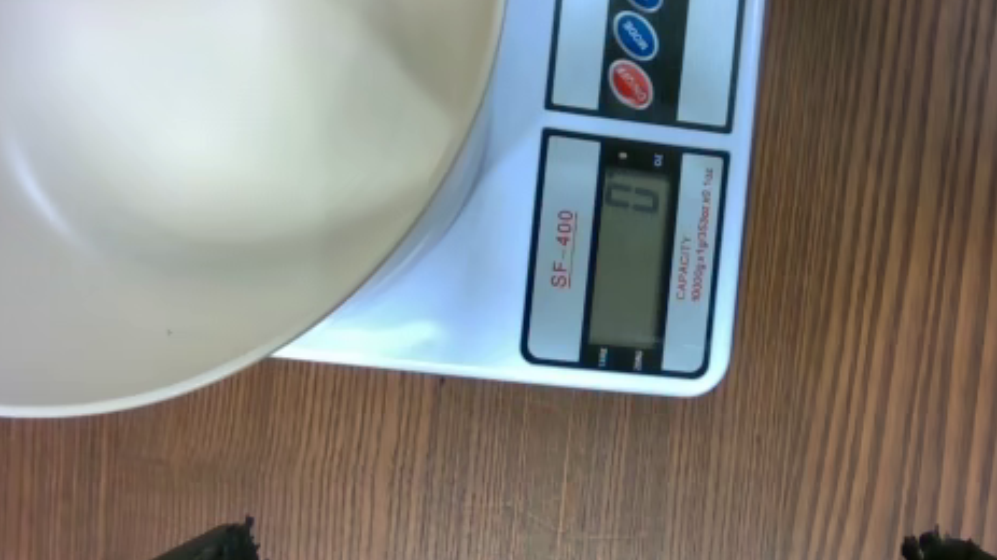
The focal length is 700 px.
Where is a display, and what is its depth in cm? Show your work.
Pixel: (627, 300)
Edges: (623, 348), (641, 170)
Apparent size = √((641 - 623)² + (348 - 170)²) = 179 px
Real size ≈ 5.2 cm
Depth = focal length × real size / apparent size = 700 × 5.2 / 179 = 20.3 cm
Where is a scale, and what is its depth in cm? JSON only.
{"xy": [569, 294], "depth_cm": 20.2}
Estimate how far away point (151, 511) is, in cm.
22.6
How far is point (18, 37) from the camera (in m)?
0.177
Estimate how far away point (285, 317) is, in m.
0.157
